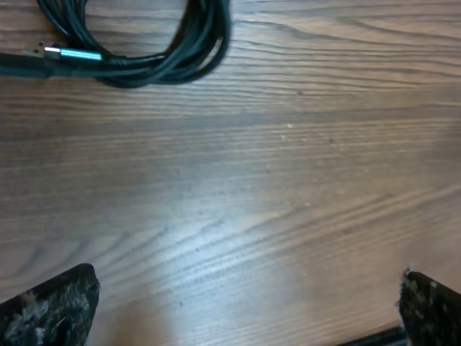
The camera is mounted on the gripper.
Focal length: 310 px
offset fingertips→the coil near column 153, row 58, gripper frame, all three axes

64 mm left; 51 mm up; 140 mm forward

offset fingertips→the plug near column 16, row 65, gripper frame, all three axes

122 mm left; 52 mm up; 98 mm forward

